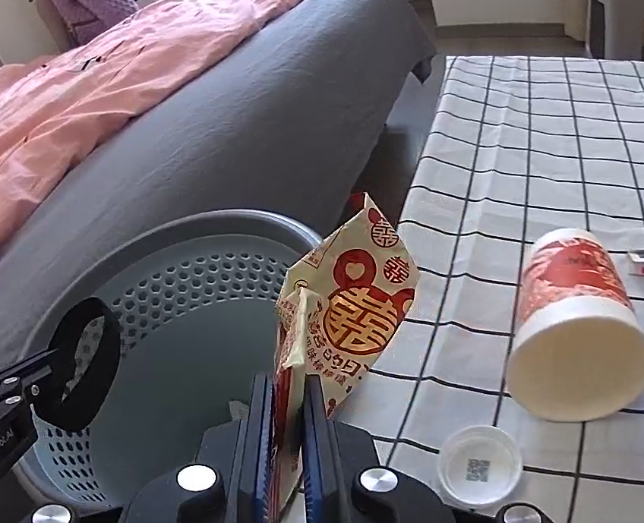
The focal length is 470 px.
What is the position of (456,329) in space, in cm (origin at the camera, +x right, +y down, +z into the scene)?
(7.7, 3.8, 25.7)

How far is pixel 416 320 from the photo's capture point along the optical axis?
0.269 meters

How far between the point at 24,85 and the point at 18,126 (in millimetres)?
846

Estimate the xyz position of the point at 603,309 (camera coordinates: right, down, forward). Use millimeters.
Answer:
(114, 18, 164)

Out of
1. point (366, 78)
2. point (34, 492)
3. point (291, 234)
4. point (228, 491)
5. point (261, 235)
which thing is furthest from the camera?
point (366, 78)

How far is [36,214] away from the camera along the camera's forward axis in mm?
440

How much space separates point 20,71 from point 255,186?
5.698 ft

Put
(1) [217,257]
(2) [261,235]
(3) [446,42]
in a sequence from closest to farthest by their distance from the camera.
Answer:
(2) [261,235] → (1) [217,257] → (3) [446,42]

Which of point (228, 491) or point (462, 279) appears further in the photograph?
point (462, 279)

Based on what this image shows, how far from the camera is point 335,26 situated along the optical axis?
0.781m

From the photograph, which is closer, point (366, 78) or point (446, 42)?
point (366, 78)

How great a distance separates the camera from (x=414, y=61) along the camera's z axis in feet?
3.718

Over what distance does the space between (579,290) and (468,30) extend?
1987 mm

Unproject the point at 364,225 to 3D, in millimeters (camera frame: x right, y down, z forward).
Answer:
(14, -11, 147)

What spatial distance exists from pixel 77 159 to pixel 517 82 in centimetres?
52.2

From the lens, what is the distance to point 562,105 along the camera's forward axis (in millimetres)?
411

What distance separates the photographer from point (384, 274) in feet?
0.487

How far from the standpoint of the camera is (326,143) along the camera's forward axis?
0.718 metres

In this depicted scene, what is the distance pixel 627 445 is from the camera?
0.584ft

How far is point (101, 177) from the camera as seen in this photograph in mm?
467

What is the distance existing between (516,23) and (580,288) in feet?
6.443

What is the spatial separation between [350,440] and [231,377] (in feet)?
1.333

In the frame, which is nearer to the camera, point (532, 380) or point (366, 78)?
point (532, 380)
